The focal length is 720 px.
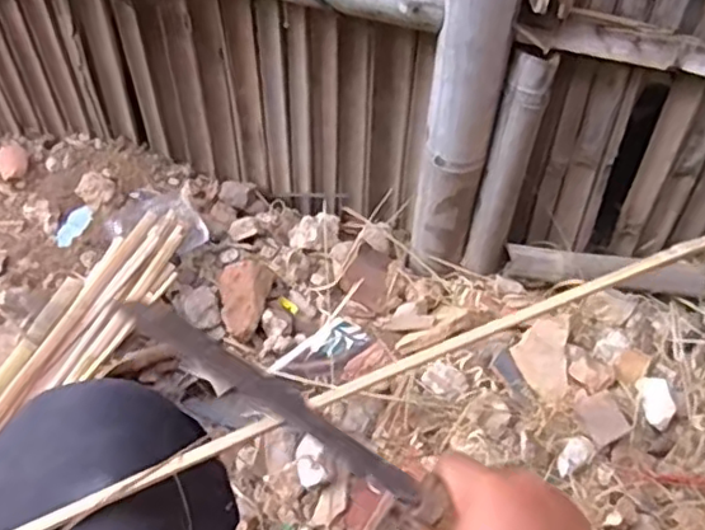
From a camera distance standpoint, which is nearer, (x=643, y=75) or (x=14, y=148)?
(x=643, y=75)

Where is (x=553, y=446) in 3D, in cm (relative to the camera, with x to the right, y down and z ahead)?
(24.4, 22.1, 86.0)

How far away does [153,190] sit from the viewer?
1.012 meters

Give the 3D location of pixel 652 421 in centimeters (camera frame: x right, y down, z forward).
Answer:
(36.5, 19.0, 85.6)

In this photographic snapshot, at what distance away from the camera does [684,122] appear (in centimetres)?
83.0

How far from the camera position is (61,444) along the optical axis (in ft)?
1.494

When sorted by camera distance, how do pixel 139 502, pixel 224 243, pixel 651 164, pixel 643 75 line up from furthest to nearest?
pixel 224 243, pixel 651 164, pixel 643 75, pixel 139 502

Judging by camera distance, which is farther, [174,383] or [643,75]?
[174,383]

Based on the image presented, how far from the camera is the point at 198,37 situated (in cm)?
88.8

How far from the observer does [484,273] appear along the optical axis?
975 millimetres

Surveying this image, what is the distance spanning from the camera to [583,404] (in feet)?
2.857

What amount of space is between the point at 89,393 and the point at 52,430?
3.1cm

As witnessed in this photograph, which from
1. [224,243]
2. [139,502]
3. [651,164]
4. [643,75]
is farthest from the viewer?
[224,243]

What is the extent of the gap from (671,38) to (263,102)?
1.605ft

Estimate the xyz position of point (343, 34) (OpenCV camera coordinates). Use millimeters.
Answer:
(-10, -264, 837)

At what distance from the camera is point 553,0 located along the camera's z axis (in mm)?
700

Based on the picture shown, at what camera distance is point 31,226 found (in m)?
0.981

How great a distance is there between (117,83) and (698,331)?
0.831m

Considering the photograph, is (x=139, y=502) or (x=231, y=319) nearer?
(x=139, y=502)

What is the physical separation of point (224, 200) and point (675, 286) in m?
0.628

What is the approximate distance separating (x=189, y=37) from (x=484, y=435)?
1.969 feet

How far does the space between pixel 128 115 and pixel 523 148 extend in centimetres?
53.5

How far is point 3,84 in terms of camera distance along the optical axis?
3.332 ft
